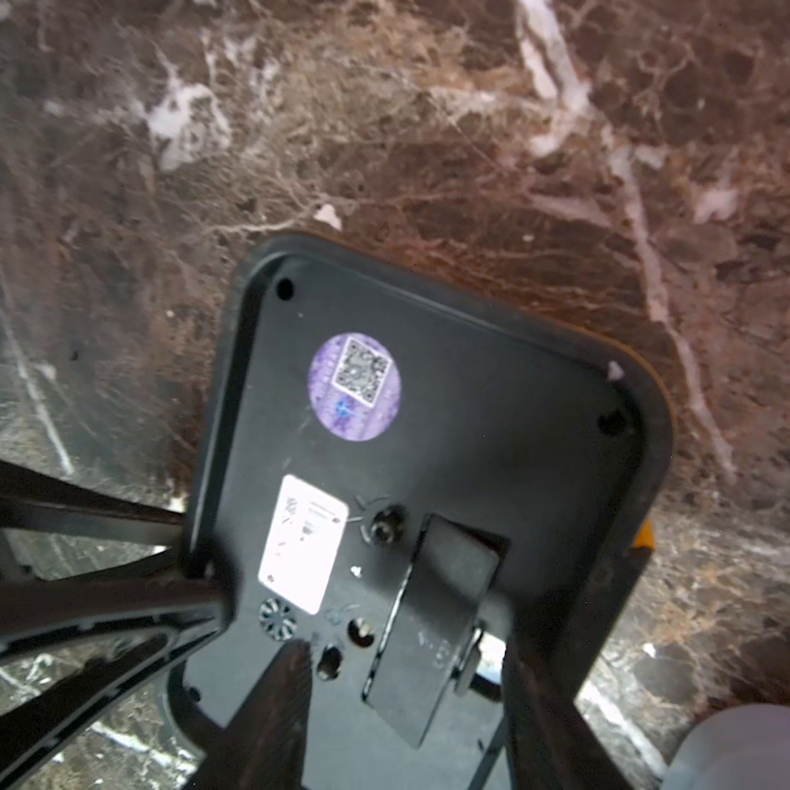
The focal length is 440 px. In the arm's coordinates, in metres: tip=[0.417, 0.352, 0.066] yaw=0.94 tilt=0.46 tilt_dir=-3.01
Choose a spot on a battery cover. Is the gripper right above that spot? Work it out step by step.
Battery cover: pixel (433, 615)
Where the gripper would land: (422, 624)
Offset right in the image ≈ 0.003 m
Offset up in the image ≈ 0.002 m
Image right, in the arm's axes = (cos(yaw), sin(yaw)) = (cos(0.94), sin(0.94)) = (0.590, 0.808)
Image up, in the arm's axes = (-sin(yaw), cos(yaw)) = (-0.808, 0.590)
Move = offset right × image right + offset up × image up = 0.003 × (0.590, 0.808) + 0.002 × (-0.808, 0.590) = (0.000, 0.004) m
New position = tip + move = (0.417, 0.352) + (0.000, 0.004) = (0.417, 0.356) m
Length of the move = √(0.000² + 0.004²) = 0.004 m
Lined up (within 0.02 m)? 0.004 < 0.02, so yes
